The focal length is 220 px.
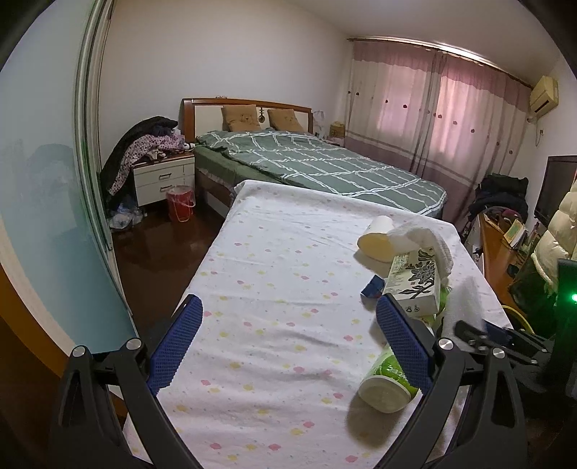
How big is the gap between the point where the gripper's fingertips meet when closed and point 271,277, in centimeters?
18.3

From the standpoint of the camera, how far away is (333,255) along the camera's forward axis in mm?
377

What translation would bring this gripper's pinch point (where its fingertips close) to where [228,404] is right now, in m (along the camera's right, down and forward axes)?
(-0.052, 0.119, 0.025)

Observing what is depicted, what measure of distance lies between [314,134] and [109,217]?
305.7 centimetres

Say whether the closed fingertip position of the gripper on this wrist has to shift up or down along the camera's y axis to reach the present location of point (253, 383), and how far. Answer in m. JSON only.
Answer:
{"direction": "down", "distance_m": 0.107}

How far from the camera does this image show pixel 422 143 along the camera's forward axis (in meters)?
2.501

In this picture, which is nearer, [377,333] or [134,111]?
[377,333]

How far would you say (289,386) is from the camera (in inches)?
7.14

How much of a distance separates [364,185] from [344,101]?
104.92 inches

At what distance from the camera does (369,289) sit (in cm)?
29.3

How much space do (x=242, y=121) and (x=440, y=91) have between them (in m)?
2.730

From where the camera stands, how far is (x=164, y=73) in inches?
58.45

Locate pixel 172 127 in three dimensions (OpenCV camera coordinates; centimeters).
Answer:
(-101.9, -98.7, 162.3)

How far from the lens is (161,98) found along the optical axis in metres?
1.611

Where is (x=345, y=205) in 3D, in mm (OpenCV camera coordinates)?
(146, -78, 532)

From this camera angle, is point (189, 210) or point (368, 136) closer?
point (189, 210)

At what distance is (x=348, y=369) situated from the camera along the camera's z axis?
202mm

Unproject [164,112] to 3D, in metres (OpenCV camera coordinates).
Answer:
(-1.216, -1.246, 1.718)

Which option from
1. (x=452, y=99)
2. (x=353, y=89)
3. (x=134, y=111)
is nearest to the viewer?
(x=134, y=111)

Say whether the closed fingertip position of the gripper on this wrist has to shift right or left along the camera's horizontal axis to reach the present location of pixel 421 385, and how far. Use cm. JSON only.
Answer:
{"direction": "right", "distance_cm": 5.0}

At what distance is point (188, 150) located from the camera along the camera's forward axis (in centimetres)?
186.8

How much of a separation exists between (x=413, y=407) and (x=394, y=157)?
3378 millimetres

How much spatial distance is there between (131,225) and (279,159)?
1380 mm

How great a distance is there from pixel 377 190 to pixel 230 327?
1.372 metres

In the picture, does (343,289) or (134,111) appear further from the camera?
(134,111)

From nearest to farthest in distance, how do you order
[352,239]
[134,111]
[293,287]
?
[293,287], [352,239], [134,111]

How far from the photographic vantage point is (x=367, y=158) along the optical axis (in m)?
2.411
